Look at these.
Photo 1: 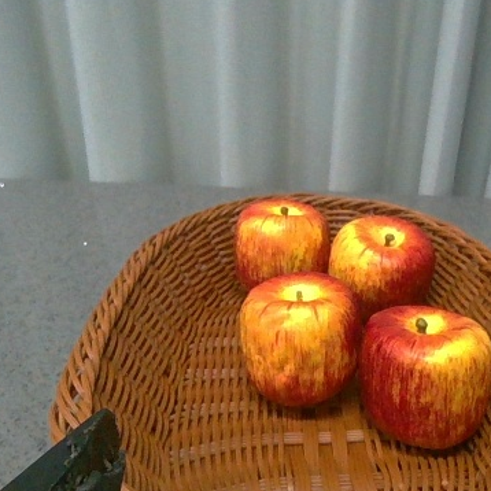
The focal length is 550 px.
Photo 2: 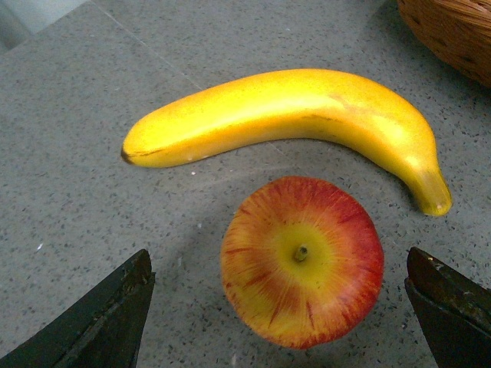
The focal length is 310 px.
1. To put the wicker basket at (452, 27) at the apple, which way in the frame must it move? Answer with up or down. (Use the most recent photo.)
Down.
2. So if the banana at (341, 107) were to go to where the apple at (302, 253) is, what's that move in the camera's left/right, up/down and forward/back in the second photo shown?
Left by 3.3 centimetres, then down by 6.8 centimetres, then back by 5.9 centimetres.
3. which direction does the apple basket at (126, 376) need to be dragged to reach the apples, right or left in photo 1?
Right.
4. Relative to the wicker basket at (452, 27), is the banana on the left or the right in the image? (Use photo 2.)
Left.
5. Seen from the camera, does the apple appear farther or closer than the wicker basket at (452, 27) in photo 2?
Closer.
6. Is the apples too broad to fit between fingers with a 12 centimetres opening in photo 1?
No.
